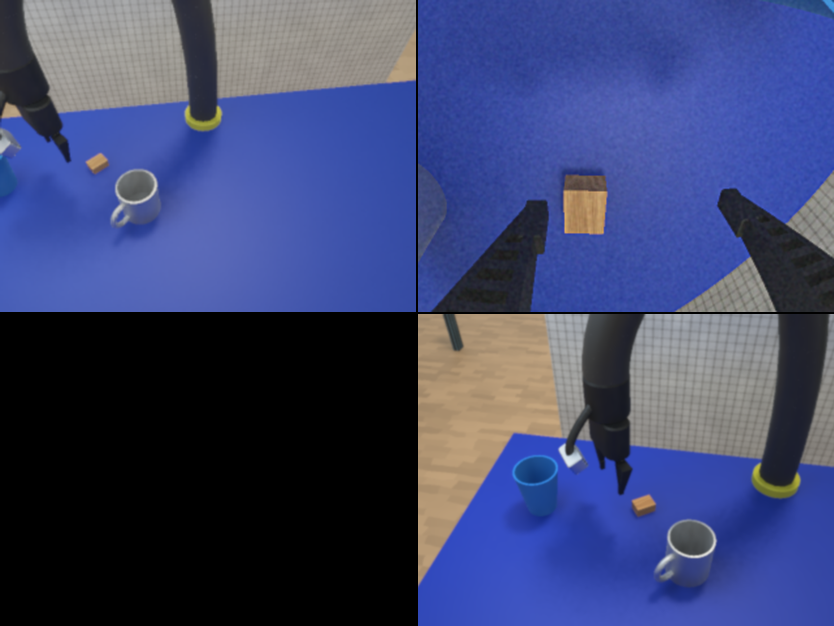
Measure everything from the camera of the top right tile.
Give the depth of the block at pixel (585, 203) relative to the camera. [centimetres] I'd estimate 17.4 centimetres.
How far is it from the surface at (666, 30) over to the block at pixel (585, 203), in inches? approx 4.6 inches
